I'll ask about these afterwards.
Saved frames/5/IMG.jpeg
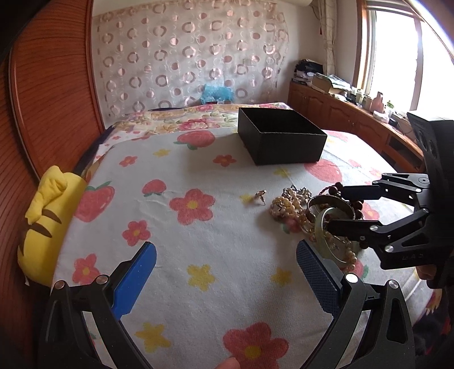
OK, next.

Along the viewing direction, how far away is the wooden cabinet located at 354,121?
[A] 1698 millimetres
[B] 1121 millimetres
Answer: B
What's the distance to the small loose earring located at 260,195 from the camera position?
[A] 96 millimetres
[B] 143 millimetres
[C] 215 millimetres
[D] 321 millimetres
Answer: C
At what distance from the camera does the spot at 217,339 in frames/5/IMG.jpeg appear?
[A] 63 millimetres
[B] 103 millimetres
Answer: B
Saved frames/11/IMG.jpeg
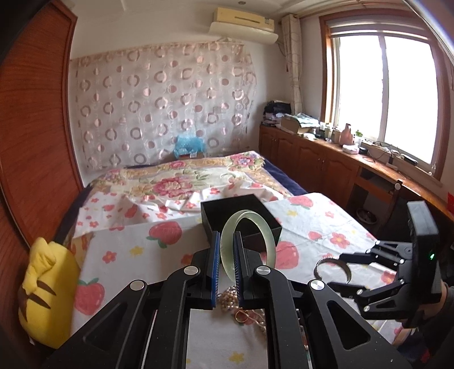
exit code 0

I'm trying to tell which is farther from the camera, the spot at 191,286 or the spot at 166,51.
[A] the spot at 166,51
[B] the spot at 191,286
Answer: A
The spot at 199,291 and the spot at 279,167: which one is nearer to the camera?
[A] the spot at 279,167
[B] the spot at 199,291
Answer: B
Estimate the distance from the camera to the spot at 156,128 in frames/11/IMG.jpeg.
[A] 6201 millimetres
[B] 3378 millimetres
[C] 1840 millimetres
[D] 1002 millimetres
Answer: C
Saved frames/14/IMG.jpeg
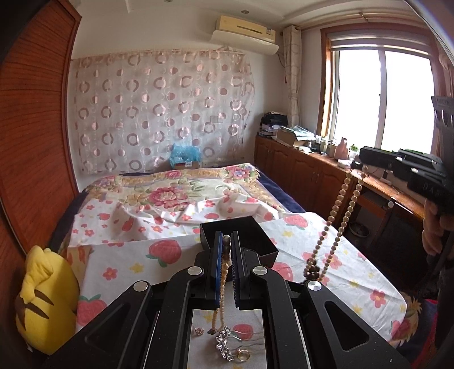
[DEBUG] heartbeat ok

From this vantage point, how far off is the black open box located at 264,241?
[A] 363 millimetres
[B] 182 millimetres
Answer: A
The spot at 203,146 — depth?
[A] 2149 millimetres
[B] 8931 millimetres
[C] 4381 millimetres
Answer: A
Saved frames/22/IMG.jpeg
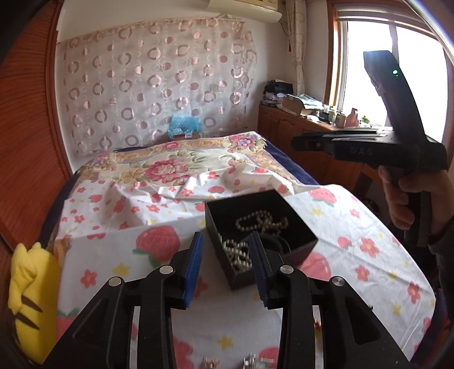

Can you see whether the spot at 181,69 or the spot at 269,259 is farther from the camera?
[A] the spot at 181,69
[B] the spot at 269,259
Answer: A
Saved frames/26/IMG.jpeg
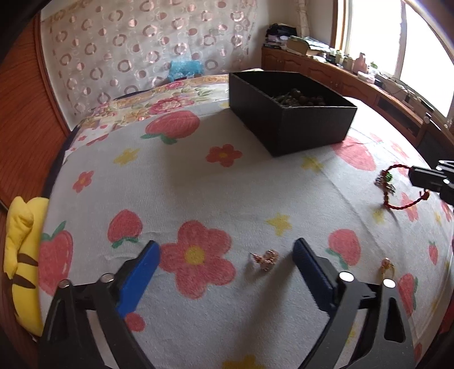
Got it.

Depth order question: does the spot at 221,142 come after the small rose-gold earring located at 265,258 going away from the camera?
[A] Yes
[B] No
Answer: A
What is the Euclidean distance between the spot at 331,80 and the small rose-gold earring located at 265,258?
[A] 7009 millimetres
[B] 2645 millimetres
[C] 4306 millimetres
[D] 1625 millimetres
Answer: D
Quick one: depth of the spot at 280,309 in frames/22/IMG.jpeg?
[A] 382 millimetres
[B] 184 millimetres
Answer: B
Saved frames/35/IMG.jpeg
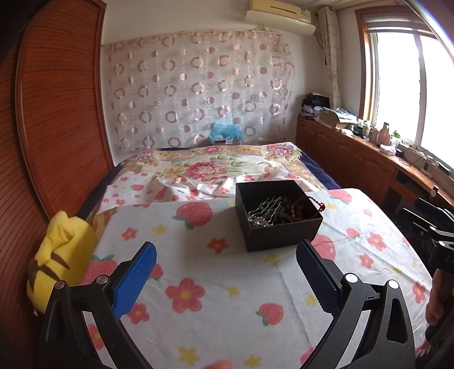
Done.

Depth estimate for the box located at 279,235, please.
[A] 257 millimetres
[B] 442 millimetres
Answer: A
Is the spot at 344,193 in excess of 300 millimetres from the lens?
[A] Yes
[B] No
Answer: A
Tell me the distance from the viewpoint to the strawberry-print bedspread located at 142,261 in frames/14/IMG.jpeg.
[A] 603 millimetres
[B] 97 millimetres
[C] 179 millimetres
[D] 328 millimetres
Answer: D
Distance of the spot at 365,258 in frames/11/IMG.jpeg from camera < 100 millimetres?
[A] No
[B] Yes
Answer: A
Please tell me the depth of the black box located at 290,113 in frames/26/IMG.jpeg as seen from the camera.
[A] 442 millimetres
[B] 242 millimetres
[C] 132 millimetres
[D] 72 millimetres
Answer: C
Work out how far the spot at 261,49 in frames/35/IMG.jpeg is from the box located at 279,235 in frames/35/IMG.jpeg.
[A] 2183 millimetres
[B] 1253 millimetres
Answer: A
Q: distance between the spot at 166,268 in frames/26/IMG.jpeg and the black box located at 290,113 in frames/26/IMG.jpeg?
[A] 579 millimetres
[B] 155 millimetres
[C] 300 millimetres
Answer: B
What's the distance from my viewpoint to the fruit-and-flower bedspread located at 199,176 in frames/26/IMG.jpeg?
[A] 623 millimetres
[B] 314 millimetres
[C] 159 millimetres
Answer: C
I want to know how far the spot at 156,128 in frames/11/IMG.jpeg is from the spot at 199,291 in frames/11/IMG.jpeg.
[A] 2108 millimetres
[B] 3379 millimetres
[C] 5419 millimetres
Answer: A
